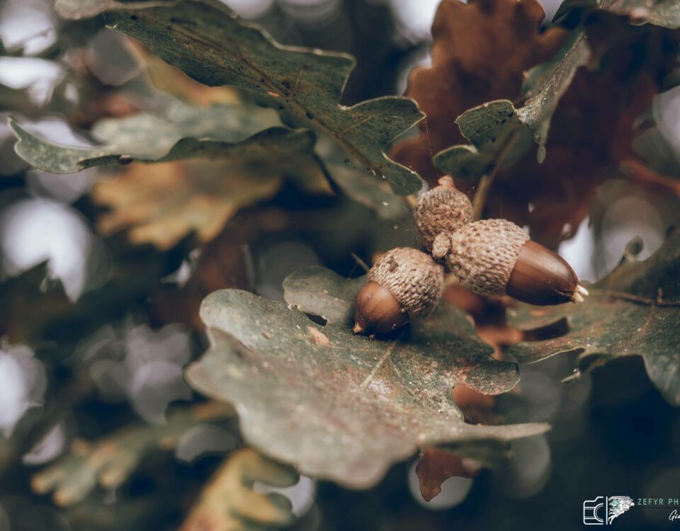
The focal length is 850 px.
How far is the acorn at (508,265) from me, looking through this camera in cm?

Approx. 16.4 cm.

depth from camera for the oak leaf at (347,381)
I need it in cm.

Approx. 14.7 cm.

Estimate depth: the brown oak leaf at (441,469). I need it in cm.

Approx. 16.7 cm.

Please report the distance between the lens and point (238,307). I need it in cm.

Approx. 14.6 cm.

Compute the norm of the vector from the acorn at (508,265) to the oak leaf at (347,381). I need it in cm.

Approx. 4.1 cm.

Kindly provide the distance between the brown oak leaf at (441,469) and point (18,449). I need it in cm.

Approx. 14.0 cm.

hey which is further back, point (78,72) or point (564,213)

Point (78,72).

